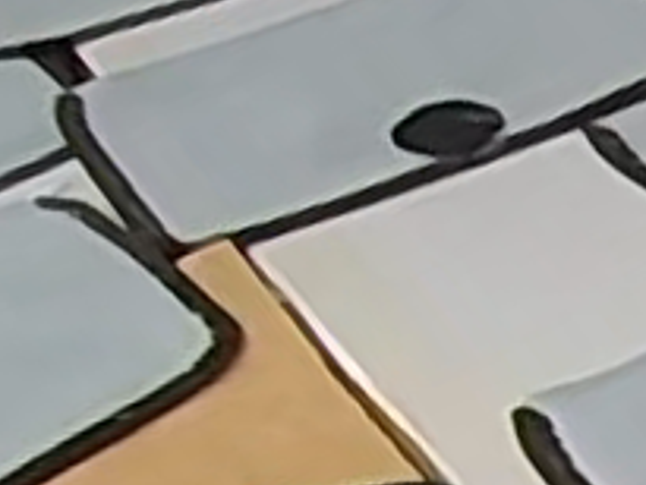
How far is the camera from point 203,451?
585 millimetres

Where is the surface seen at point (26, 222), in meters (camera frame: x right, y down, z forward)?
(-0.098, -0.007, 0.697)

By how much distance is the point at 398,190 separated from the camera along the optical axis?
68.2 centimetres

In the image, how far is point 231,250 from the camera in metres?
0.659

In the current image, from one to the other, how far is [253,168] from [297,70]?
2.78 inches

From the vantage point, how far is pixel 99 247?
670 millimetres

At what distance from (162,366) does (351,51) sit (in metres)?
0.186

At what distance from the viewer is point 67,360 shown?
24.57 inches

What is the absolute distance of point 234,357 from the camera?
0.621 metres

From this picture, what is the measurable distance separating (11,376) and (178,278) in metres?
0.061

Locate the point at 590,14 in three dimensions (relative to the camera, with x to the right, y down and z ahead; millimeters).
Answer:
(99, -85, 750)

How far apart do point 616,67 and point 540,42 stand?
40mm

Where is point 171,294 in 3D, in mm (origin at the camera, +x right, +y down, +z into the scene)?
(-46, 16, 640)

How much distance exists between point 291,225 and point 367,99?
72mm

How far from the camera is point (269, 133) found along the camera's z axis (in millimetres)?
712

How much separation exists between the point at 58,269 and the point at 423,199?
0.120 m

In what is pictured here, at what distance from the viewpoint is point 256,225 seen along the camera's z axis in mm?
674

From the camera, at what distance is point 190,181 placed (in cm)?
69.4
